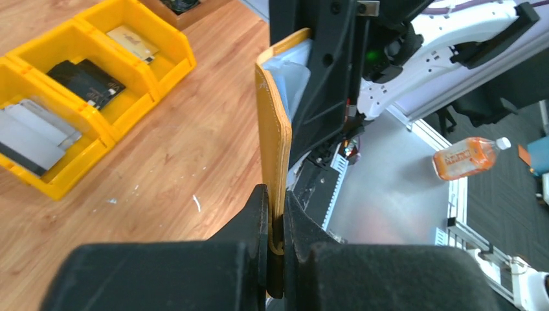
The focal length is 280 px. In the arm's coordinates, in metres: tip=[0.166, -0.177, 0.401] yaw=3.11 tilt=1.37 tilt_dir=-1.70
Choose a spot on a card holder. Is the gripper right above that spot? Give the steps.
Card holder: at (269, 94)
Spot straight below the gripper: (180, 265)
Offset right in the image ~ -0.026 m, after correcting for the viewing angle (in raw pixels, the point is right of the landing spot)
Offset up in the image ~ 0.023 m
Image right, in the arm's axes = (cos(yaw), sin(yaw)) = (cos(3.11), sin(3.11)) = (-1.000, 0.032)
Image up, in the arm's axes = (-sin(yaw), cos(yaw)) = (-0.032, -1.000)
Move = offset right * image right + offset up * image up = -0.026 * (-1.000, 0.032) + 0.023 * (-0.032, -1.000) = (0.025, -0.024) m
New position = tip + move = (0.166, -0.177) + (0.025, -0.024) = (0.191, -0.201) m
Length of the move = sqrt(0.025**2 + (-0.024)**2) = 0.035 m
Lined up (within 0.02 m)? 0.035 >= 0.02, so no
